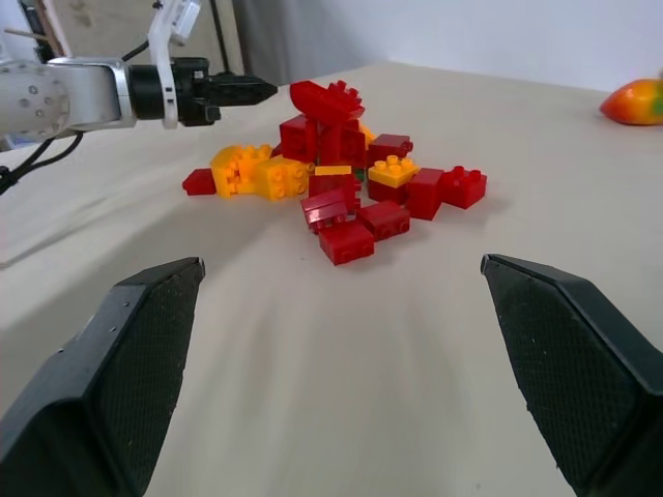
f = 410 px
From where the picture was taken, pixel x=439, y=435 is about 17 cm away.
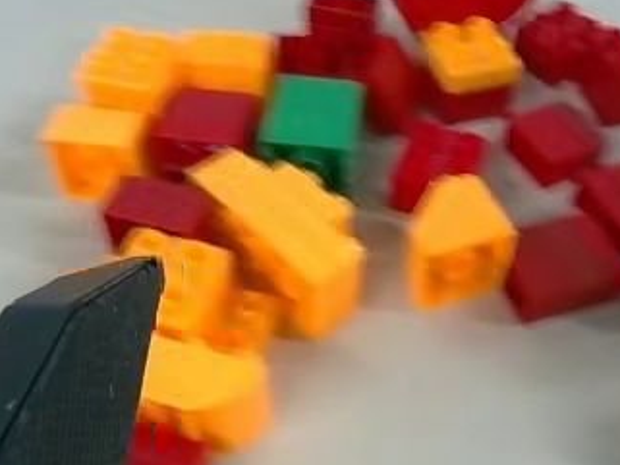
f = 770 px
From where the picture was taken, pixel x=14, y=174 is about 30 cm away.
